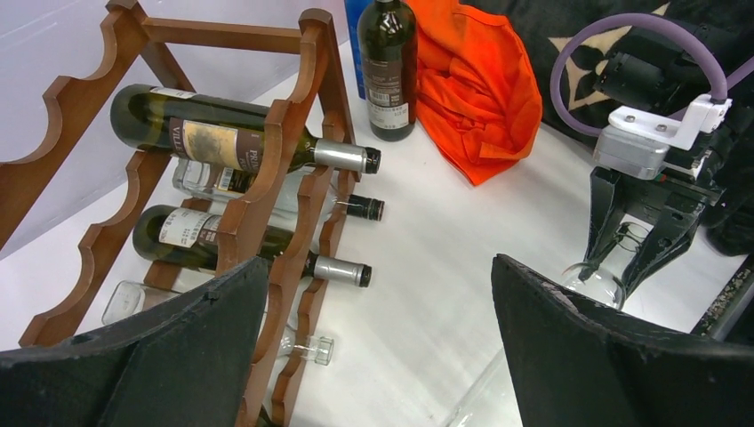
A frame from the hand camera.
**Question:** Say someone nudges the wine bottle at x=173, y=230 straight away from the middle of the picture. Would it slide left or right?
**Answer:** left

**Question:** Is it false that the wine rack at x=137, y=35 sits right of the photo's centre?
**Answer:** yes

